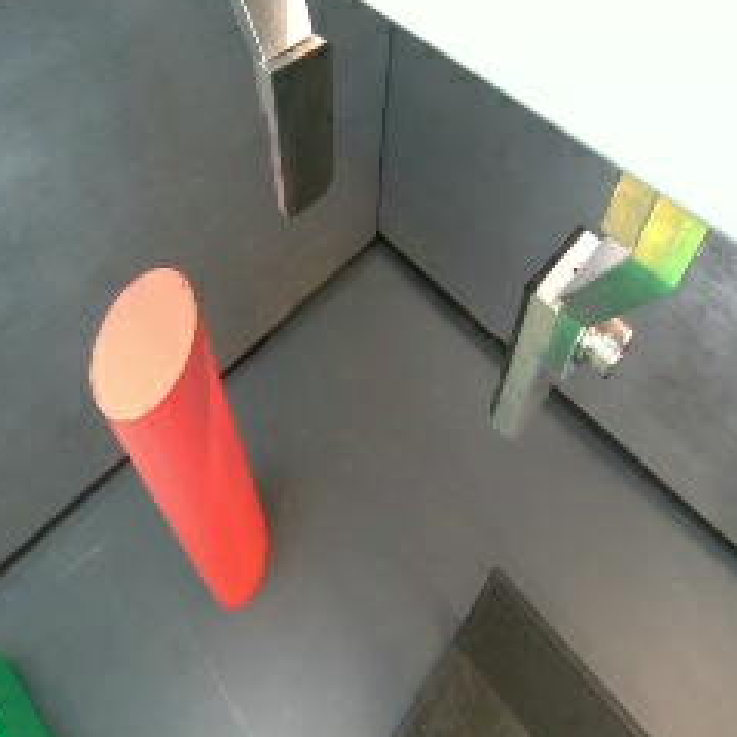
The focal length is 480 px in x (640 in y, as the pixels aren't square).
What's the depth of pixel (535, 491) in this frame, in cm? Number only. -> 30.9
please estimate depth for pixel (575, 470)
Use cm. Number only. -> 31.6
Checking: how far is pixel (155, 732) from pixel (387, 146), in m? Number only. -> 0.353
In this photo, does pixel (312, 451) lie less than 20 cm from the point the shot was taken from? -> no
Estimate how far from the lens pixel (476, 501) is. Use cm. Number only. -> 30.6
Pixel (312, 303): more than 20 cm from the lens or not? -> yes
